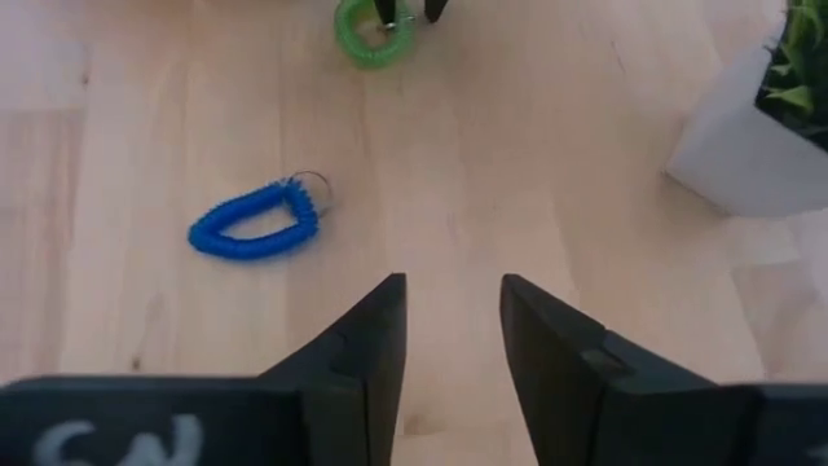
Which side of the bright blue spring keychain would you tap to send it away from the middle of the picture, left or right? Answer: right
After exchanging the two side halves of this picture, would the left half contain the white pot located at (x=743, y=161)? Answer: yes
